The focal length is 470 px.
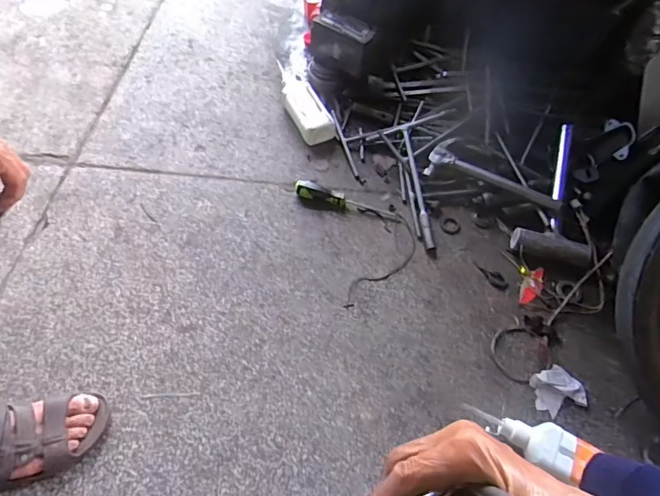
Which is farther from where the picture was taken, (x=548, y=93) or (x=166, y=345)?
(x=548, y=93)

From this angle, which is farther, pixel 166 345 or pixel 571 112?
pixel 571 112

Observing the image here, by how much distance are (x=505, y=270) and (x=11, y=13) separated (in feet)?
4.881

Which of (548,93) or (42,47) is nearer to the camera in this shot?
(548,93)

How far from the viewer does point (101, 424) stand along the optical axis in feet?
2.416

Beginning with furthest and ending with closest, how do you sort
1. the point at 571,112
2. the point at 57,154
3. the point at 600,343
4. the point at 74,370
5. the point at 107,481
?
the point at 571,112 > the point at 57,154 > the point at 600,343 > the point at 74,370 > the point at 107,481

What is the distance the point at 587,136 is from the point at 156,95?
1051mm

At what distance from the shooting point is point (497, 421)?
77.0 cm

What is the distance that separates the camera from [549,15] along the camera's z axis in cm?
113.7

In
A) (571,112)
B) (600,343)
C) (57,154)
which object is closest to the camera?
(600,343)

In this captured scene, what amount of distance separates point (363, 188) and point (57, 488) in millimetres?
783

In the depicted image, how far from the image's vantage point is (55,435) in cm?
70.0

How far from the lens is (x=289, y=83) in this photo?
1.172 meters

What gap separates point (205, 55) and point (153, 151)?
365 mm

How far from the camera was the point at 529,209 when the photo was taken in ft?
3.363

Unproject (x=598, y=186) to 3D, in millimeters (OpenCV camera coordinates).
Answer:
(594, -135, 1051)

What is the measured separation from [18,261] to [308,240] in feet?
1.817

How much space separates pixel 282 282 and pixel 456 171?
47.5 cm

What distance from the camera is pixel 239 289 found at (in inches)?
35.54

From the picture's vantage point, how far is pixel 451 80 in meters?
1.234

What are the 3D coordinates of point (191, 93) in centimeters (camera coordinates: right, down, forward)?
(-35.4, -39.3, 121.3)

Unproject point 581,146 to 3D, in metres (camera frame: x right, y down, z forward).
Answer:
(0.591, -0.238, 1.117)

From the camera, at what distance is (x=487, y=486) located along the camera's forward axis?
0.865ft
